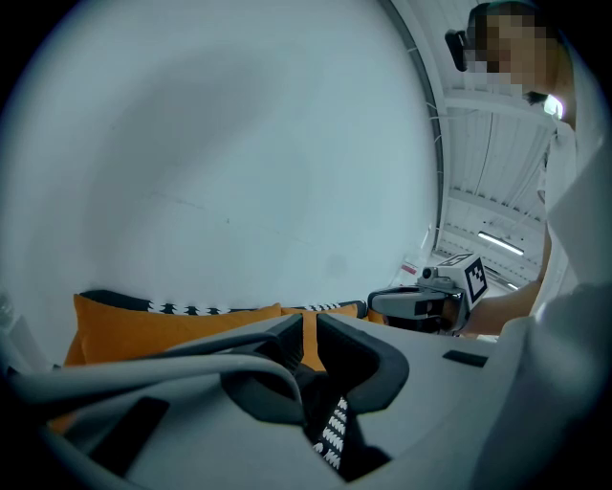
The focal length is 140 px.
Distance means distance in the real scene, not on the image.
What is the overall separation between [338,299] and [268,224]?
0.66m

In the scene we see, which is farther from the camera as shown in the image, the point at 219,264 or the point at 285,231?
the point at 285,231

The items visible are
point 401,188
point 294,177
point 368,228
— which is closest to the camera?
point 294,177

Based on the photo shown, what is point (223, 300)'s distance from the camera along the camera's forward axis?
399 millimetres

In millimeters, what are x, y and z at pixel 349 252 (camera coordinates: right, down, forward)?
(222, 41, 728)

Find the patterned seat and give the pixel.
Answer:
(333, 435)

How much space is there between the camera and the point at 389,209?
2.887ft

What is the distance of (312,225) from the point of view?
1.690 feet

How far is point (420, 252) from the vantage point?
1.47 metres

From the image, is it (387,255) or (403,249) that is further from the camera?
(403,249)

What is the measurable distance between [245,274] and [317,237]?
293mm

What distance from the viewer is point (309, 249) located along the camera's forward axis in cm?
54.7

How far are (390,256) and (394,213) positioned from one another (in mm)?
421

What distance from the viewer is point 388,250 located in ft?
3.64

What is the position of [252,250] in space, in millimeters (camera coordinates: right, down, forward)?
(-158, 18, 411)

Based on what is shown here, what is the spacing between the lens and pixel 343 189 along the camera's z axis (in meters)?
0.55

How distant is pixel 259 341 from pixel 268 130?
429 millimetres

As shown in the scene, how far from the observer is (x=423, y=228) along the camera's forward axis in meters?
1.85
